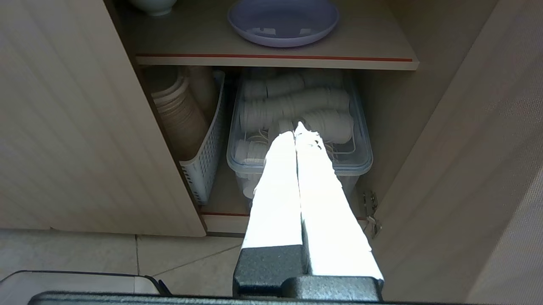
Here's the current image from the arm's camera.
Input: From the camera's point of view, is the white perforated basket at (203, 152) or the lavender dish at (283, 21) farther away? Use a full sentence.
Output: Between the lavender dish at (283, 21) and the white perforated basket at (203, 152), the one lying at greater depth is the white perforated basket.
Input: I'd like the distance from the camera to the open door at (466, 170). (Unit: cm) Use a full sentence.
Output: The camera is separated from the open door at (466, 170) by 32.0 cm.
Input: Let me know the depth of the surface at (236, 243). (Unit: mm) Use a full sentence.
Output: The z-distance from the camera to the surface at (236, 243) is 755 mm.
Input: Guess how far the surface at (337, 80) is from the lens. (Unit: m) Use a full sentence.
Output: The surface at (337, 80) sits 0.742 m from the camera.
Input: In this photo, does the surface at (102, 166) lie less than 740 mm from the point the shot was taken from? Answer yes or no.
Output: yes
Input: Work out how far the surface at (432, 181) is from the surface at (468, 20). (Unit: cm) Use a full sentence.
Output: The Euclidean distance from the surface at (432, 181) to the surface at (468, 20) measures 21.0 cm.
